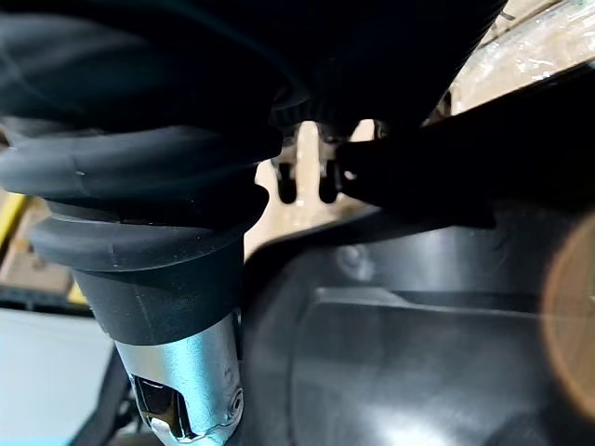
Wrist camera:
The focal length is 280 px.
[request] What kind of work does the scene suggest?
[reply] Possibly handling or assembling mechanical parts
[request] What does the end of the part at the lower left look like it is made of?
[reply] Shiny silver metal
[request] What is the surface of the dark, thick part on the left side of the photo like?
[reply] It is ribbed, with rounded folds like a bellows.
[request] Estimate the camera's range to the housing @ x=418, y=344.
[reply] 4.8 inches
